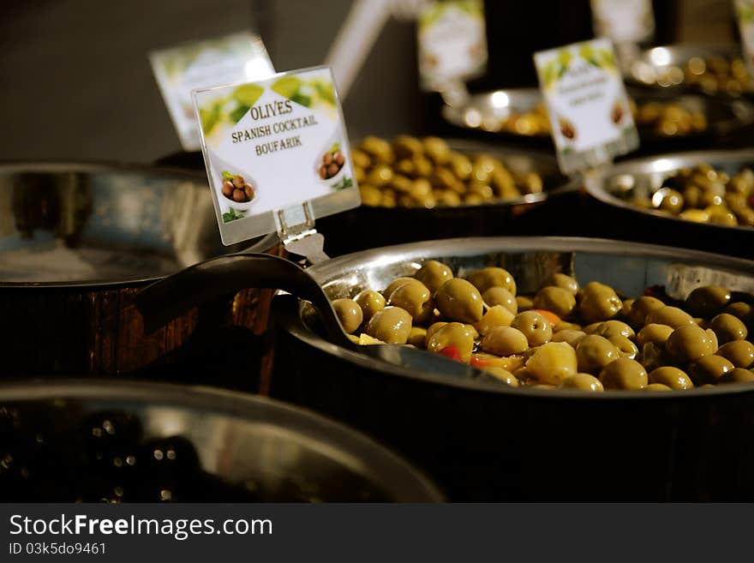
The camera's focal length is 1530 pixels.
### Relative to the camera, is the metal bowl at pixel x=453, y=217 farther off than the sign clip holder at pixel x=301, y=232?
Yes.

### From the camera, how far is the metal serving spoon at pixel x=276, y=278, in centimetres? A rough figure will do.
About 76 centimetres.

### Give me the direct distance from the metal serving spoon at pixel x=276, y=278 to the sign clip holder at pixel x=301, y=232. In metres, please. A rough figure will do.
About 0.12 metres.

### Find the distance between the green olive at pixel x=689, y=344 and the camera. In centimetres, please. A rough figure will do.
About 81 centimetres.

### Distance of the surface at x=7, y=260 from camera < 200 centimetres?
Yes.

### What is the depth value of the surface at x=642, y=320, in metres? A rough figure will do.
About 0.87 metres.

